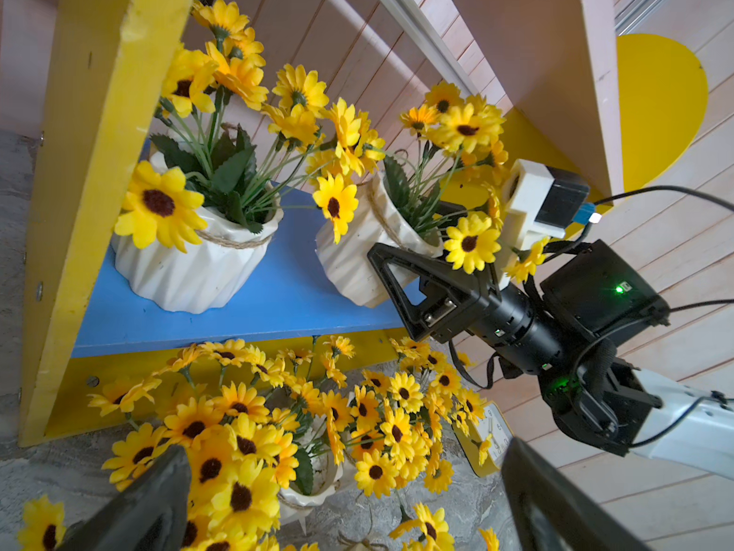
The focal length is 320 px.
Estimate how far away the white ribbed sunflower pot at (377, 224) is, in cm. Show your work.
Real size ≈ 8.2 cm
Edges: (331, 281), (403, 217)
Apparent size = √((403 - 331)² + (281 - 217)²) = 96 px
Depth = focal length · real size / apparent size = 320 · 8.2 / 96 = 27.3 cm
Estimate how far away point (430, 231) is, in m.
0.264
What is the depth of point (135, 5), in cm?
7.5
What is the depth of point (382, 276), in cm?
26.5
